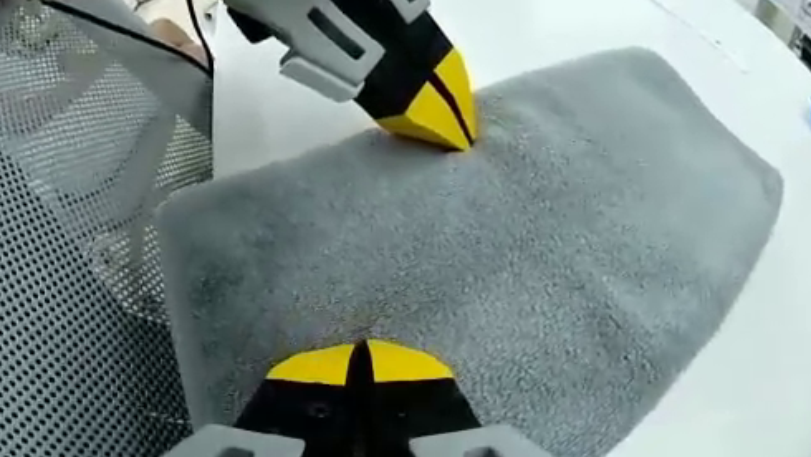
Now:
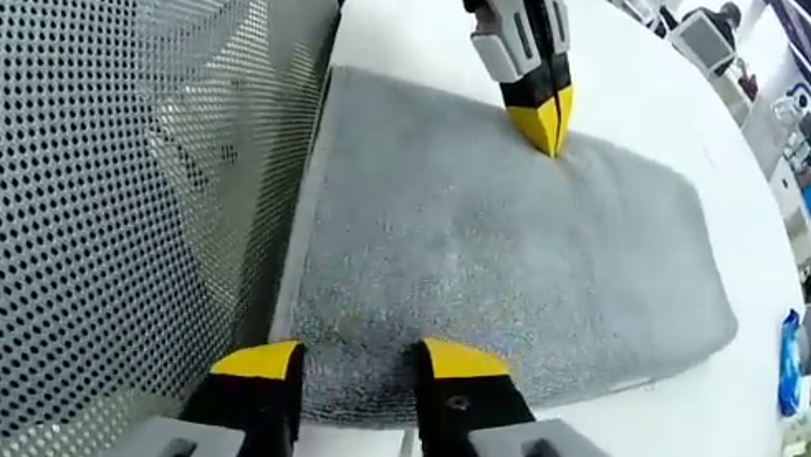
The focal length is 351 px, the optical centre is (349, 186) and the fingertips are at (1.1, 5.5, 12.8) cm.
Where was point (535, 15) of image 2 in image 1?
out of view
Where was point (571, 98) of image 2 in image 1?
[461, 63]
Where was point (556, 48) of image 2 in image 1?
[407, 16]
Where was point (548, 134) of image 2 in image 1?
[439, 131]
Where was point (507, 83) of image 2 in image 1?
[356, 99]
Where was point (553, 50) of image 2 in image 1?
[402, 21]
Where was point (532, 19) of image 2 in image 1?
[345, 2]
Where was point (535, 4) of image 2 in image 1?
out of view
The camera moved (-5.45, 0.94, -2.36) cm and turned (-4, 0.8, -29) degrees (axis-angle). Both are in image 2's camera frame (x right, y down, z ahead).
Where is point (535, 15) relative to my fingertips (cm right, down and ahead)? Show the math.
Same point in image 1: out of view, so can't triangulate
Depth by eye: about 17.2 cm
Right of the camera: about 11.3 cm
Down from the camera: about -10.3 cm
Offset = (right, down, depth) - fingertips = (11.3, -10.3, 17.2) - (1.1, 5.5, 12.8) = (10.2, -15.8, 4.4) cm
Is that point where the fingertips would close? no
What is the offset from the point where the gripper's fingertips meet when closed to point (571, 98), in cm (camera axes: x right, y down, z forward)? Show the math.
Same point in image 1: (461, 63)
Lens distortion: too large to triangulate
Depth by eye: about 19.2 cm
Right of the camera: about 14.7 cm
Down from the camera: about -5.8 cm
Offset = (right, down, depth) - fingertips = (14.7, -5.8, 19.2) - (1.1, 5.5, 12.8) = (13.6, -11.3, 6.4) cm
Is that point where the fingertips would close? no
